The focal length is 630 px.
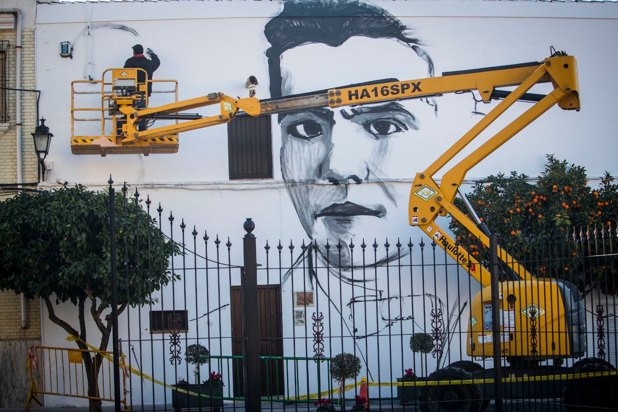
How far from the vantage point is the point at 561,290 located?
805 cm

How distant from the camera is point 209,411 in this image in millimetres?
8242

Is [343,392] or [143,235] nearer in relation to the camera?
[343,392]

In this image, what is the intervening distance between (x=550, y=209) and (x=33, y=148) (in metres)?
9.33

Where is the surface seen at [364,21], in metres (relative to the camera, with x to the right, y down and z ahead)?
(1.10, -3.66, 12.47)

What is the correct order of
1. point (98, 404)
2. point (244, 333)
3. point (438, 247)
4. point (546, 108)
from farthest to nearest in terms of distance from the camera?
1. point (438, 247)
2. point (98, 404)
3. point (546, 108)
4. point (244, 333)

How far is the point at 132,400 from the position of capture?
1149 cm

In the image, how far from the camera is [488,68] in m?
11.8

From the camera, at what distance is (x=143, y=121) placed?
11.1m

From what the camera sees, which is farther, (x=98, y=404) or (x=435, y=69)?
(x=435, y=69)

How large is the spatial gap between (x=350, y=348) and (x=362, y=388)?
2.13 m

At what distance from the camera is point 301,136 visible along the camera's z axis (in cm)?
1224

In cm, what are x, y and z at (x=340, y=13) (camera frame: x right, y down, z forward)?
(63, -382, 1245)

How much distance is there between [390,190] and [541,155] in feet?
10.2

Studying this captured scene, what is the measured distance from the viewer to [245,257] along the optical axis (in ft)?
22.8

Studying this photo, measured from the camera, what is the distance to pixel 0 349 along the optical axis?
11.3 metres

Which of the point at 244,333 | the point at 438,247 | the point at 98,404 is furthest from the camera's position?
the point at 438,247

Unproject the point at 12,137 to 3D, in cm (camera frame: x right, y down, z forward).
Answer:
(-559, -129, 1181)

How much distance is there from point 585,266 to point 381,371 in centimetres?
419

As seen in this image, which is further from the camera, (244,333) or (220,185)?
(220,185)

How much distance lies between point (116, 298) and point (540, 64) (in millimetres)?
6275

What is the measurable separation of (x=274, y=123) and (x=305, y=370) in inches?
187

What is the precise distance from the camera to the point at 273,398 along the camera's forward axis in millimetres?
10906
